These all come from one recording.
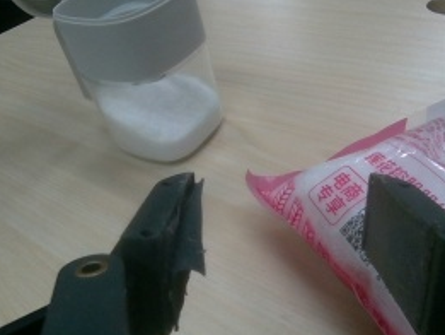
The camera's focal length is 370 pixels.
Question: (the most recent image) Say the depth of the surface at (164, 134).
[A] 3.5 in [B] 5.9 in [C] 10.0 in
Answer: C

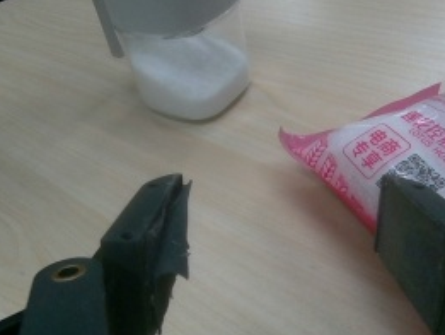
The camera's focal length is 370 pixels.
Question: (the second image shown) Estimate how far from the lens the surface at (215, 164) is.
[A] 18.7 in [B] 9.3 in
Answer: B

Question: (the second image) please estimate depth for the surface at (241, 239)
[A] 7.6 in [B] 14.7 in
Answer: A

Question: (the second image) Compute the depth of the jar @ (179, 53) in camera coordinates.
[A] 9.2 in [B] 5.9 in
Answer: A

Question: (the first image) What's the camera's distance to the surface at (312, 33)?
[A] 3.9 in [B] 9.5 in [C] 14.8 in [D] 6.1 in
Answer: C

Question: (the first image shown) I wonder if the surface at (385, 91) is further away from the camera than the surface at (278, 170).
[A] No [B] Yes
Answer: B

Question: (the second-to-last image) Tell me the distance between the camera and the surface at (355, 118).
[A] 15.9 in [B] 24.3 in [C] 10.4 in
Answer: C

